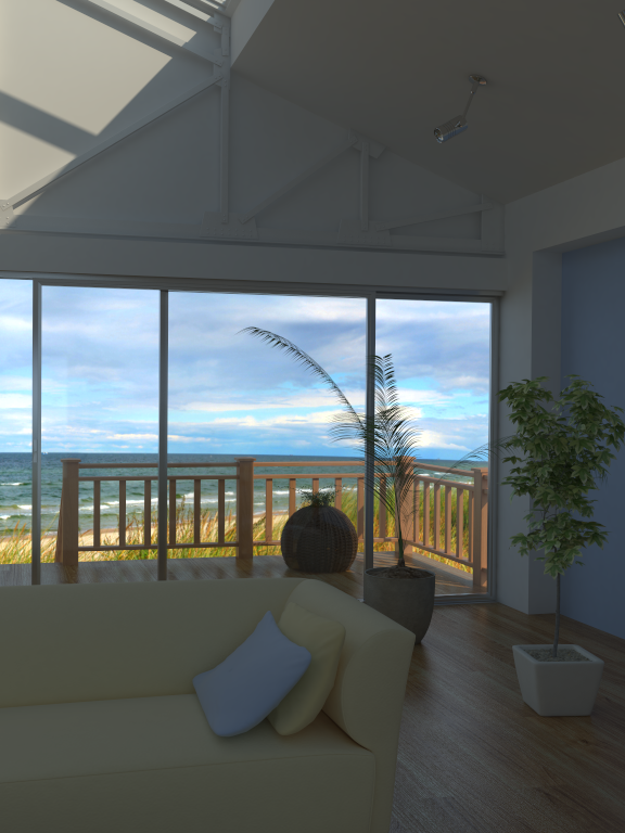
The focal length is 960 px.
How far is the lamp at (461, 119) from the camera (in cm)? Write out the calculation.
Endpoints: (483, 76), (439, 143)
Physical span ~ 39.0 cm
Span in pixels = sqrt((483 - 439)**2 + (143 - 76)**2) = 80 px
Distance from the camera = focal length * physical span / span in pixels = 960 * 39.0 / 80 = 468.0 cm
